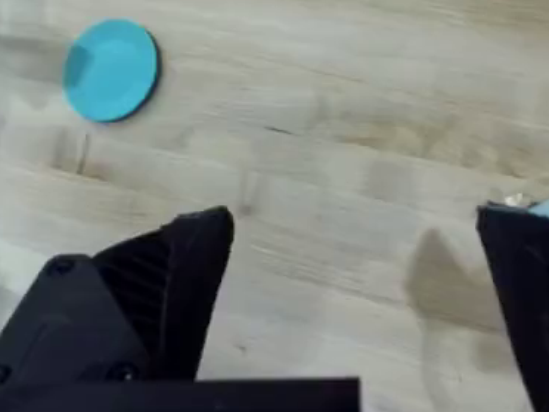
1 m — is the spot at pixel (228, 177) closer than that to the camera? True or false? True.
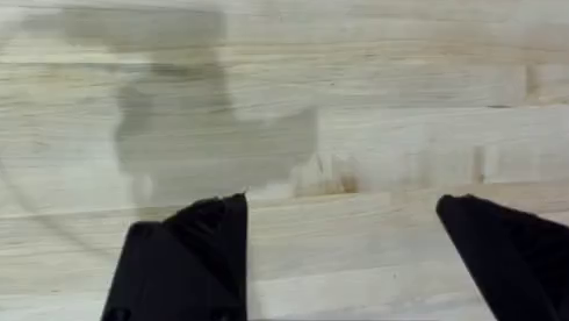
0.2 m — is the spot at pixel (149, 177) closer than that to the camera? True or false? False.
